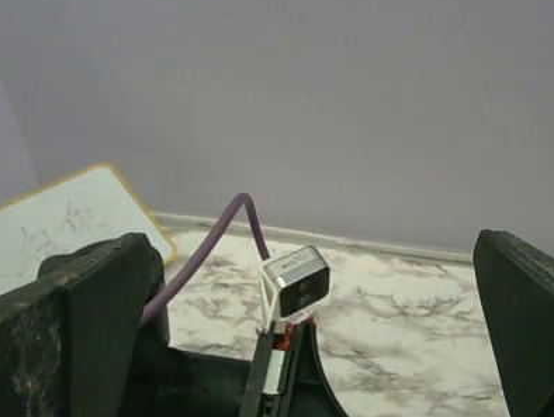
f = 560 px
the spot at (13, 173) depth:
109.2 cm
the spot at (494, 209) range from camera:
79.7 cm
the spot at (35, 259) z-depth:
83.9 cm
larger camera distance the spot at (467, 85) or the spot at (89, 264):
the spot at (467, 85)
camera range to the spot at (294, 327):
35.9 cm
viewer distance to the spot at (485, 207):
80.3 cm
